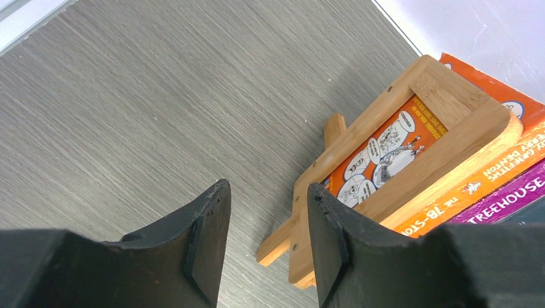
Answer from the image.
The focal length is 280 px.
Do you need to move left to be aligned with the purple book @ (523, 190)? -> No.
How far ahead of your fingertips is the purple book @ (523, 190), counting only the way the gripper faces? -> The forward distance from the fingertips along the gripper's pointing direction to the purple book @ (523, 190) is 7 mm.
